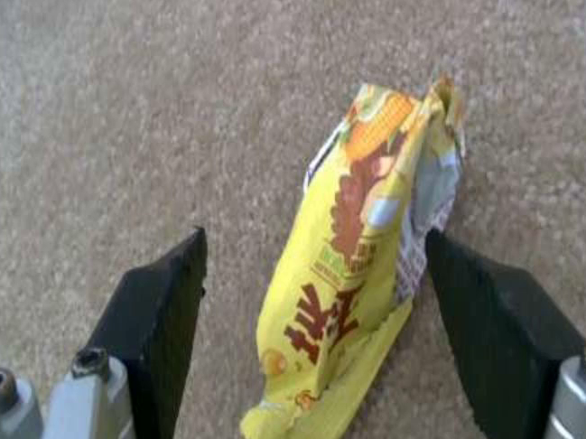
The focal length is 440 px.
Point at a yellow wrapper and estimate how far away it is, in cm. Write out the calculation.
Location: (315, 375)
Endpoints: (287, 242), (418, 285)
Size in the image = √((418 − 287)² + (285 − 242)²) = 138 px
Physical size ≈ 4.8 cm
Depth = focal length × physical size / size in the image = 440 × 4.8 / 138 = 15.3 cm
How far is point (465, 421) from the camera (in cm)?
13.7
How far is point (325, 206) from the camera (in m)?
0.160
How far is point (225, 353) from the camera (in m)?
0.183
